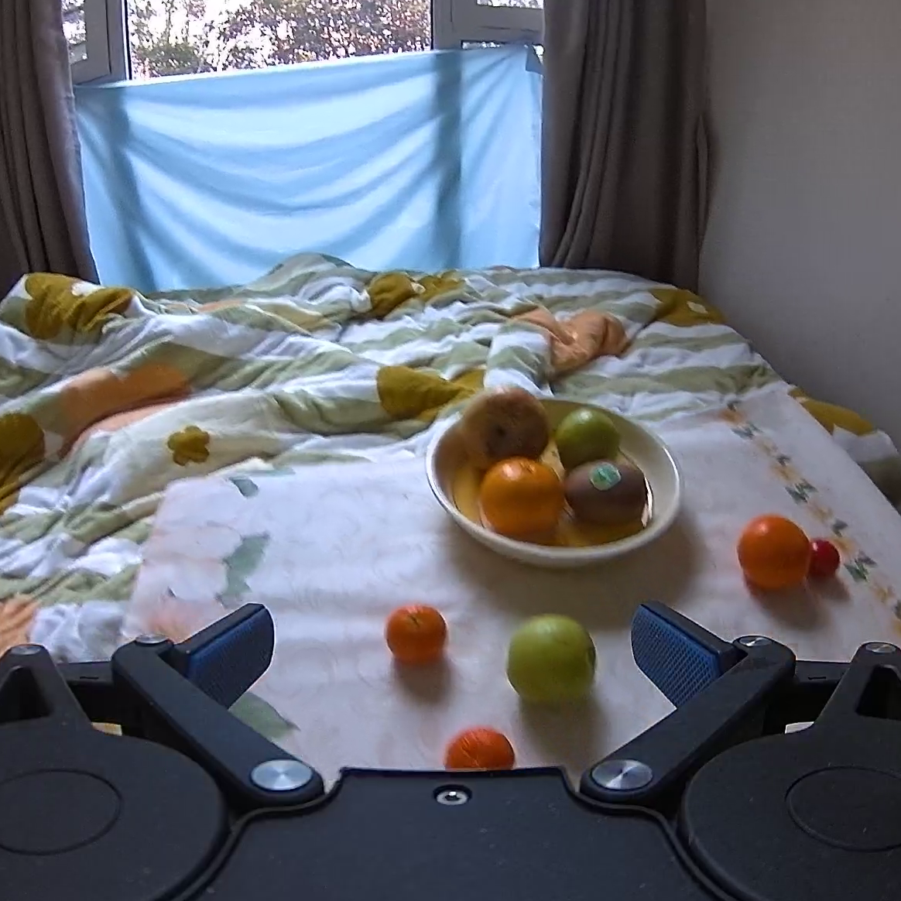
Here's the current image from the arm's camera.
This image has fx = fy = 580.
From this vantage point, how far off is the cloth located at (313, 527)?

42.5 cm

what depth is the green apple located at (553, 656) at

29.0 cm

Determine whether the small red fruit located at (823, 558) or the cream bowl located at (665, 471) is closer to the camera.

the small red fruit

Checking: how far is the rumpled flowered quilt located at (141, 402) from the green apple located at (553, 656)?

83.0 cm

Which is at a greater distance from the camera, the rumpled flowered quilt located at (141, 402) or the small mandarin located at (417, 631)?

the rumpled flowered quilt

